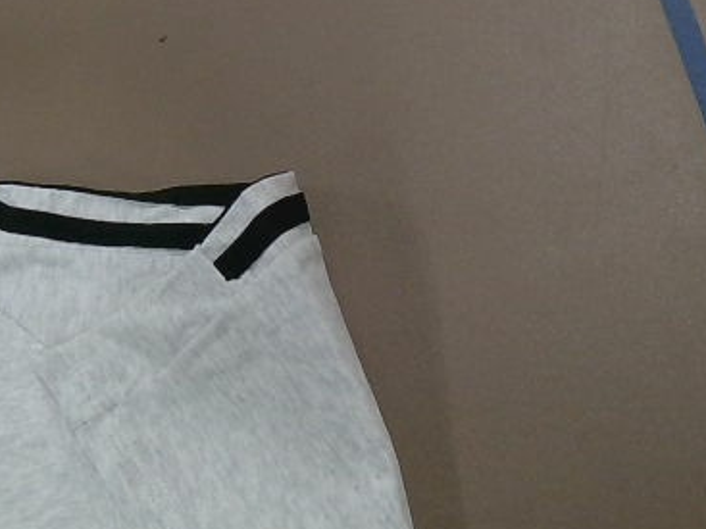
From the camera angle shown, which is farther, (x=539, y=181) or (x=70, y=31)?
(x=70, y=31)

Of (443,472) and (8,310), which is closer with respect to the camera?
(443,472)

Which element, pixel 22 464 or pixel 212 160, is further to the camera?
pixel 212 160

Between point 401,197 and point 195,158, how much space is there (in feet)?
0.321

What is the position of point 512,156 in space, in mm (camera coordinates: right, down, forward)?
(63, -42, 354)

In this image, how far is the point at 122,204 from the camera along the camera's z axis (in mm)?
392

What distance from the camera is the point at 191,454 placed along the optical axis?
342 millimetres

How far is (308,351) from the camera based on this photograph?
32.3 centimetres

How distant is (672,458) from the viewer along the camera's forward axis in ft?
0.978

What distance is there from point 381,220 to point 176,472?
0.422ft

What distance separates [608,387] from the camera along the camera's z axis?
0.312m

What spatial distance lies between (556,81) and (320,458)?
17.6cm

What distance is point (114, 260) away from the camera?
385 mm

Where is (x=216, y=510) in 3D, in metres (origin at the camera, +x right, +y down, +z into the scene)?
(-0.052, 0.093, 0.331)

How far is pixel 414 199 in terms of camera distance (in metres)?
0.360

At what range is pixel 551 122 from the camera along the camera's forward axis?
355 millimetres

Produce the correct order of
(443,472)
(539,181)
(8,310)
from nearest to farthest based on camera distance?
(443,472) → (539,181) → (8,310)

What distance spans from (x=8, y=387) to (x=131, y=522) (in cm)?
8.8

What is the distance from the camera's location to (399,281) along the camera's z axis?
13.74 inches

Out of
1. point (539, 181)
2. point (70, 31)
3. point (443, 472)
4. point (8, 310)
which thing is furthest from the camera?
point (70, 31)

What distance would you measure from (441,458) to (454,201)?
0.102m

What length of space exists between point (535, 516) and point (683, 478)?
0.167 ft

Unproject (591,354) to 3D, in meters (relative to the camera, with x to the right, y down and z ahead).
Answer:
(0.086, 0.033, 0.318)
